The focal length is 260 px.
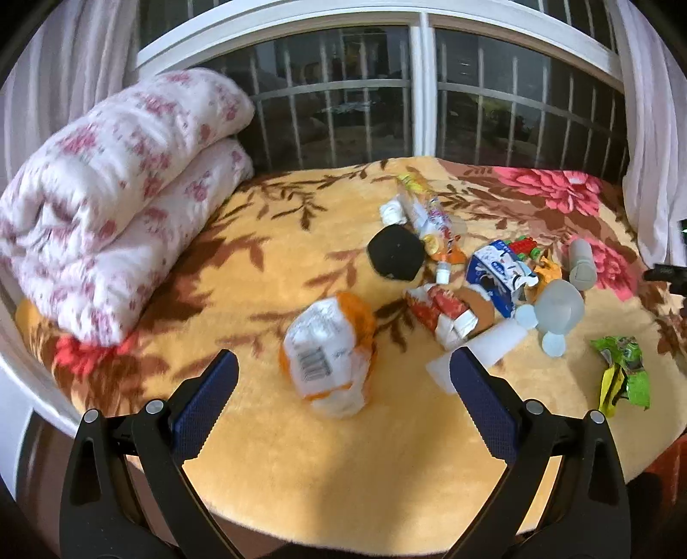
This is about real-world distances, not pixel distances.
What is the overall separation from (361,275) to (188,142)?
1.195 ft

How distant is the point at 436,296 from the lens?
26.0cm

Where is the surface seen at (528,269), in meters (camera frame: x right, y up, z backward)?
(0.215, 0.012, -0.256)

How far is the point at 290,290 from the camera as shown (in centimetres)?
31.7

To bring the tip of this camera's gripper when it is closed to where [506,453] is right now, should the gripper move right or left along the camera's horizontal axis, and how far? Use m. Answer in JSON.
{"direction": "right", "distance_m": 0.049}

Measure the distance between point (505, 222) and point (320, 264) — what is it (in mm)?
337

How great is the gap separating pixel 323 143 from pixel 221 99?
37.1cm

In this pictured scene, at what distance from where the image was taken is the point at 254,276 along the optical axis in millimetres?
342

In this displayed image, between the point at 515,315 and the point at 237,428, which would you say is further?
the point at 515,315

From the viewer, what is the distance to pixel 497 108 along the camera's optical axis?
0.546 metres

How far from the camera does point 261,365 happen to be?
0.224 meters

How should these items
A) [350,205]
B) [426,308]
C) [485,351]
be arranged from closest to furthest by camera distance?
[485,351], [426,308], [350,205]

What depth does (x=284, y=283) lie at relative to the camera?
0.326m

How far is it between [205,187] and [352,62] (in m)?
0.518

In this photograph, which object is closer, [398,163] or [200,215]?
[200,215]

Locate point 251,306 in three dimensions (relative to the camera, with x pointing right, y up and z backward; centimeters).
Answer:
(-11.3, -3.2, -30.3)

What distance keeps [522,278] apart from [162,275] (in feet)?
1.580

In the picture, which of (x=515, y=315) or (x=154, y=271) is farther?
(x=154, y=271)

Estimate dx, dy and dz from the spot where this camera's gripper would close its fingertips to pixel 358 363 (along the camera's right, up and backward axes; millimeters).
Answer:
(10, -26, -57)

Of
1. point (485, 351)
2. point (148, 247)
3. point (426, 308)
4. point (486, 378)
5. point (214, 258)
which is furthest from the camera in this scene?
point (214, 258)

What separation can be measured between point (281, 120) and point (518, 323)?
2.586 ft

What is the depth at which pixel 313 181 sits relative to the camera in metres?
0.554

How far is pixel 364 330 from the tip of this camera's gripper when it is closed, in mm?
93

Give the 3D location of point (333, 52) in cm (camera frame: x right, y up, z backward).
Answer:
(-3.3, 62.0, -52.3)

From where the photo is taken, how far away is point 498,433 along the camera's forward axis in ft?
0.206

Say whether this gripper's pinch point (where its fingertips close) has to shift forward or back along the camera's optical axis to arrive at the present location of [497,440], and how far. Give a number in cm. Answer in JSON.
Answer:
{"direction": "back", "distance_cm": 6.8}

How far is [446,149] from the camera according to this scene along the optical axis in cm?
67.3
